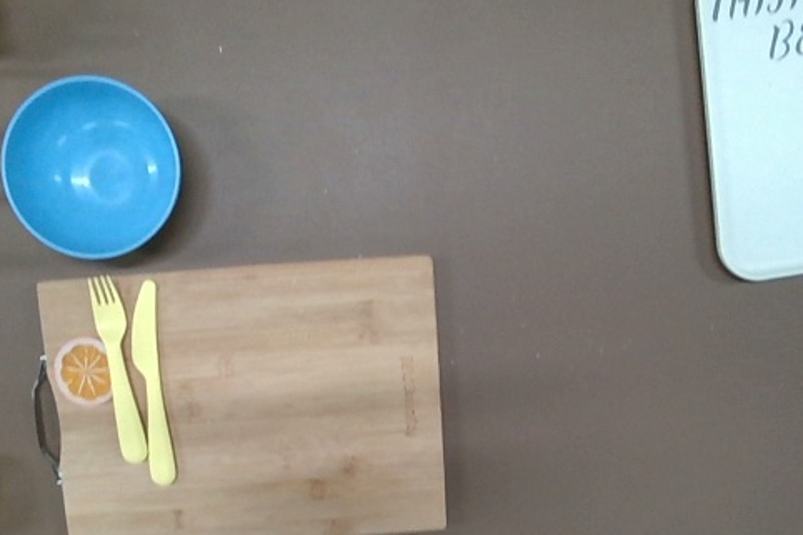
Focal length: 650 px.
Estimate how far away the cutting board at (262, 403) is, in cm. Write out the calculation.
True size ~ 32.1 cm
Edges: (58, 416), (439, 393)
Apparent size = sqrt((439 - 58)**2 + (416 - 393)**2) = 382 px
Distance = focal length * true size / apparent size = 650 * 32.1 / 382 = 54.6 cm
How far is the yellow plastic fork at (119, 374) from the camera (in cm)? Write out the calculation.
True size ~ 15.7 cm
Edges: (103, 277), (134, 463)
Apparent size = sqrt((134 - 103)**2 + (463 - 277)**2) = 189 px
Distance = focal length * true size / apparent size = 650 * 15.7 / 189 = 54.0 cm
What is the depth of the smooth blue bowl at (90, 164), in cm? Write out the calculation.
True size ~ 13.6 cm
Edges: (91, 75), (91, 259)
Apparent size = 259 - 75 = 184 px
Distance = focal length * true size / apparent size = 650 * 13.6 / 184 = 48.0 cm
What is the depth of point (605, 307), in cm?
55.1
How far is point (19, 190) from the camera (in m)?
0.488
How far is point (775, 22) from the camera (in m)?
0.526
